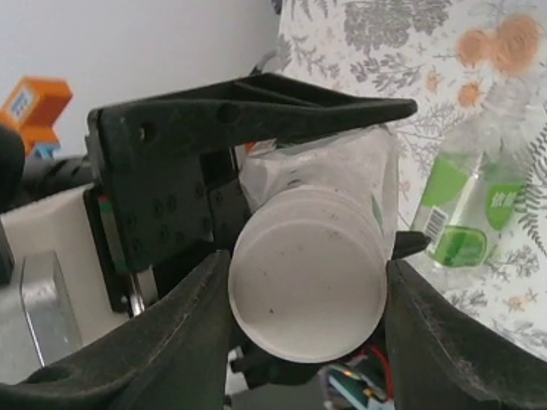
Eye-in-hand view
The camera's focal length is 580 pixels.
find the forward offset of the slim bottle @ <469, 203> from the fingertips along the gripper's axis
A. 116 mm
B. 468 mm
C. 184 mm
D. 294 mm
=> C
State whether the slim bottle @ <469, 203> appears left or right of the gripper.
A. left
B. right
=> B
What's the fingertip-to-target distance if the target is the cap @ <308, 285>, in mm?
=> 6 mm
